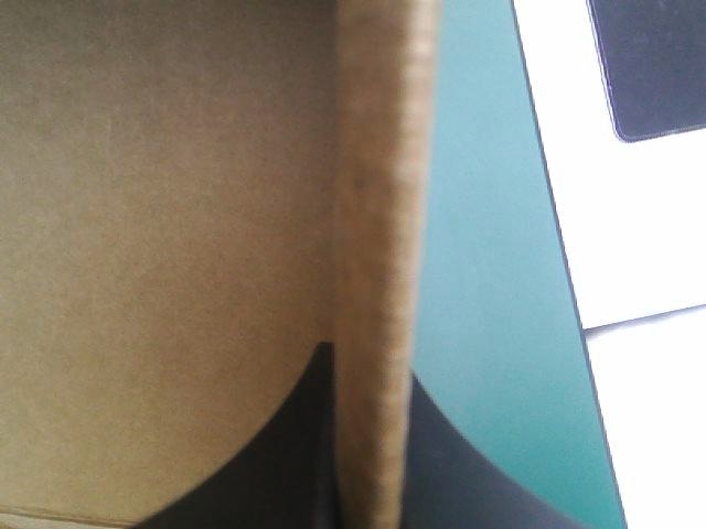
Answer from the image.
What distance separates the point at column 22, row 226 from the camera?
It's about 0.162 m away.

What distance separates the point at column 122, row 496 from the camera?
It's about 0.178 m away.

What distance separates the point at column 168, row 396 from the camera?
It's about 0.170 m away.

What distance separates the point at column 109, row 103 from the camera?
It's about 0.154 m away.

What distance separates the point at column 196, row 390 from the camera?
It's about 0.169 m away.

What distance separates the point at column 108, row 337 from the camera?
It's about 0.168 m away.

